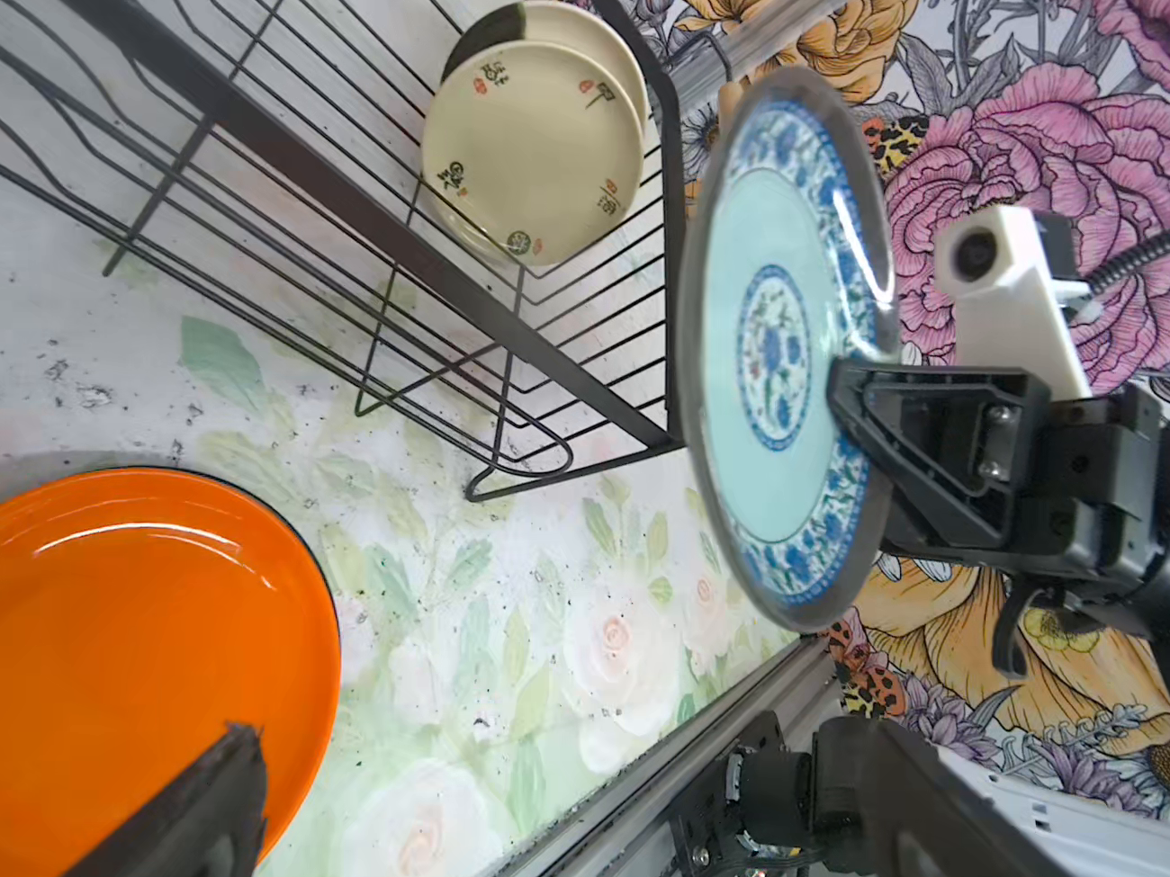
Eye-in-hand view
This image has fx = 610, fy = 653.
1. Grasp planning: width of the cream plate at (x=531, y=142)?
15.1 cm
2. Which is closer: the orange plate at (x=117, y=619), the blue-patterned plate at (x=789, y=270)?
the blue-patterned plate
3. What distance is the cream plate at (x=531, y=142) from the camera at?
42.1 cm
